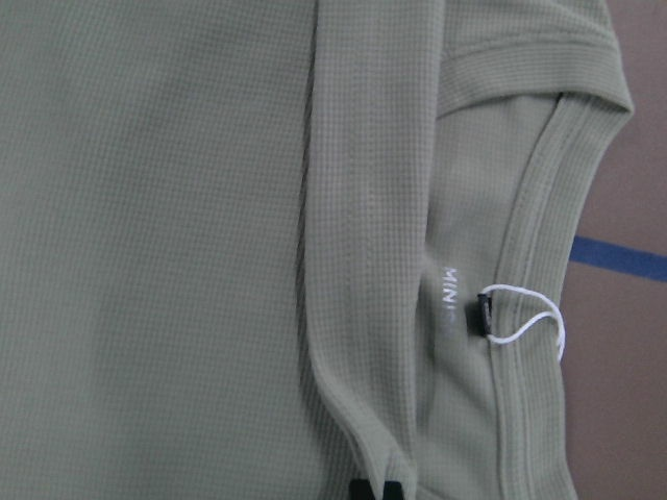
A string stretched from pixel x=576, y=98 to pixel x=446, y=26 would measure 5.6 centimeters.
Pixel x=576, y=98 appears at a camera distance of 18.2 centimeters.
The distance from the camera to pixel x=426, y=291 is 17.2 centimeters.
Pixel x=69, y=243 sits 16.7 centimeters from the camera.
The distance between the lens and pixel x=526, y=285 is 17.6 centimeters.
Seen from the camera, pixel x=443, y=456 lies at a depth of 17.0 centimeters.
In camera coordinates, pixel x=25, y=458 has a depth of 16.3 centimeters.
